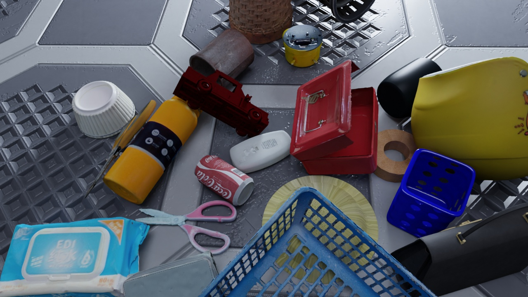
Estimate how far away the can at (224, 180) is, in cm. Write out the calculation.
Edge pixels: (198, 161), (249, 196)
True size parallel to the image plane ≈ 10.4 cm
Apparent size = sqrt((249 - 198)^2 + (196 - 161)^2) = 62 px
Focal length ≈ 380 px
Distance from the camera = focal length * true size / apparent size = 380 * 10.4 / 62 = 63.7 cm
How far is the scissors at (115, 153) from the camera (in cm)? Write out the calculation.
Edge pixels: (156, 103), (86, 192)
True size parallel to the image plane ≈ 19.8 cm
Apparent size = sqrt((156 - 86)^2 + (192 - 103)^2) = 113 px
Distance from the camera = focal length * true size / apparent size = 380 * 19.8 / 113 = 66.6 cm
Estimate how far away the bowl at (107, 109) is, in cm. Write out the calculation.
Edge pixels: (72, 108), (135, 109)
True size parallel to the image plane ≈ 12.4 cm
Apparent size = sqrt((135 - 72)^2 + (109 - 108)^2) = 63 px
Distance from the camera = focal length * true size / apparent size = 380 * 12.4 / 63 = 74.8 cm
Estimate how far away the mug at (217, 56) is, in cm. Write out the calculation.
Edge pixels: (203, 75), (248, 40)
True size parallel to the image plane ≈ 11.9 cm
Apparent size = sqrt((248 - 203)^2 + (75 - 40)^2) = 57 px
Distance from the camera = focal length * true size / apparent size = 380 * 11.9 / 57 = 79.3 cm
